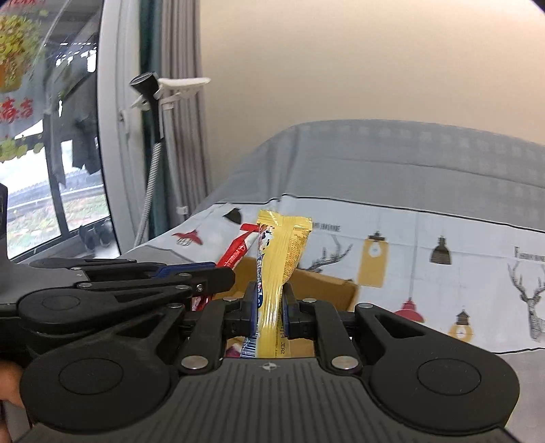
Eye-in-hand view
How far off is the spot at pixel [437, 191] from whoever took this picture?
From where the picture was taken, the spot at pixel [437, 191] is about 21.4 in away.

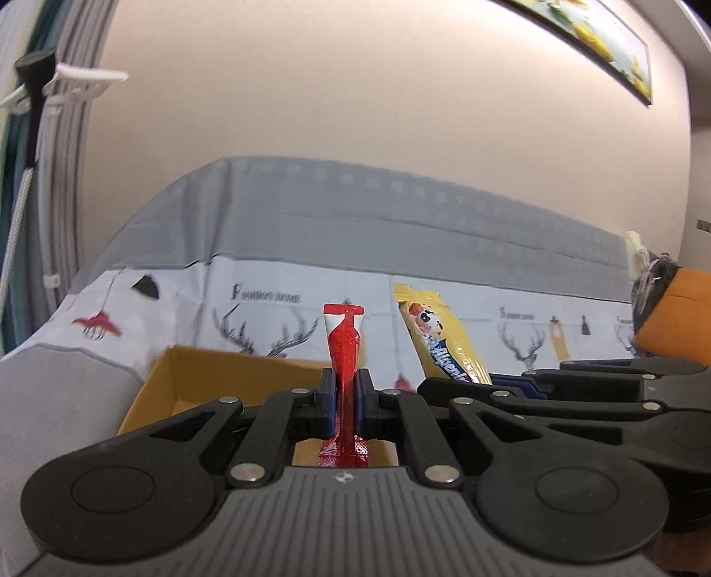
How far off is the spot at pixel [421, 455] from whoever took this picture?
From where the picture was taken, the spot at pixel [421, 455] is about 2.6 in away.

